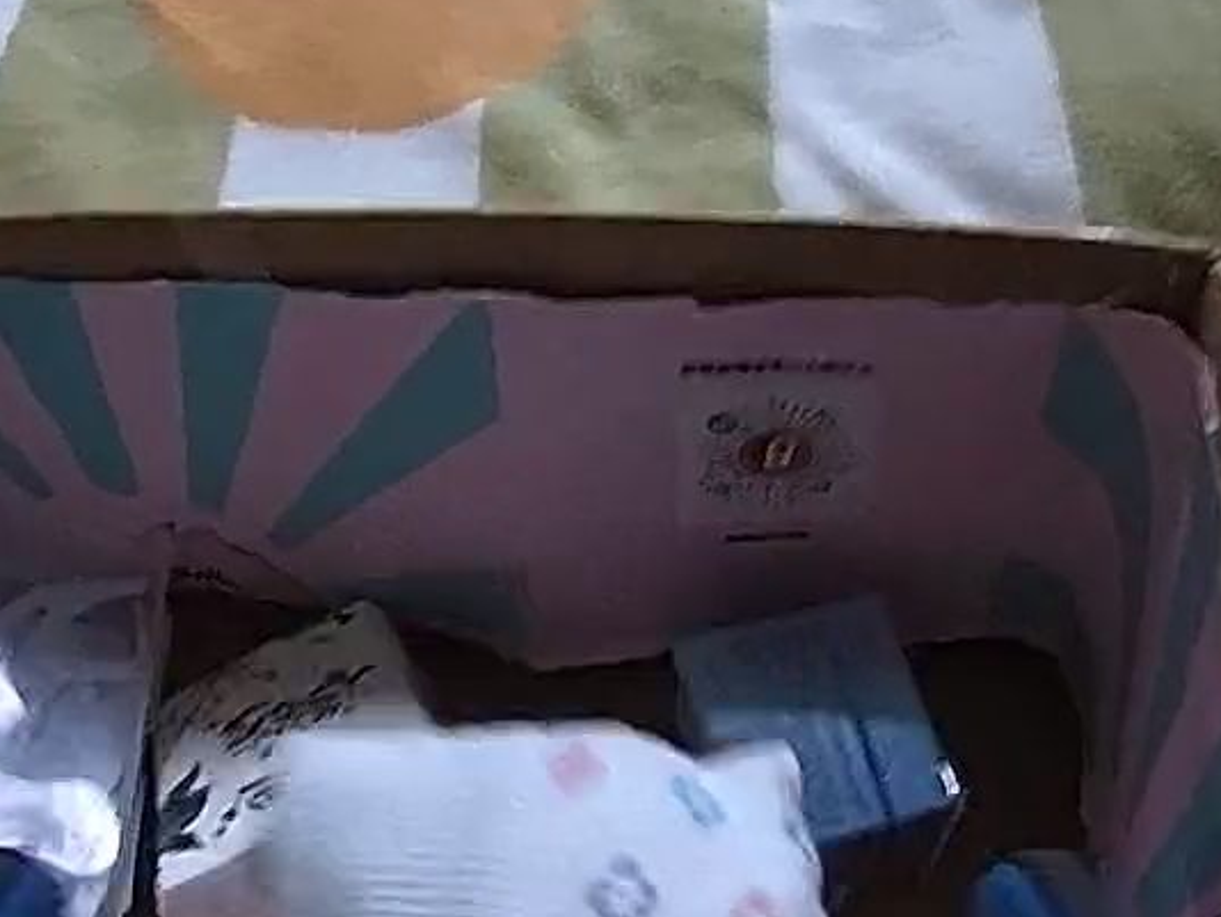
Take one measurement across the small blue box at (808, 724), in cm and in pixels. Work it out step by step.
Real size ≈ 4.1 cm
Opposite edges: (765, 620), (870, 874)
Size in the image = sqrt((870 - 765)^2 + (874 - 620)^2) = 275 px
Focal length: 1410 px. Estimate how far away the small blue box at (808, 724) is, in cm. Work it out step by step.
Distance = focal length * real size / size in the image = 1410 * 4.1 / 275 = 21.0 cm
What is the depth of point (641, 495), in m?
0.210
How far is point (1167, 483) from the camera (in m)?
0.176
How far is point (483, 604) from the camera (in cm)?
23.5
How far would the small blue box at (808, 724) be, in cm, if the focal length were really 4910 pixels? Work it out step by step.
Distance = focal length * real size / size in the image = 4910 * 4.1 / 275 = 73.2 cm
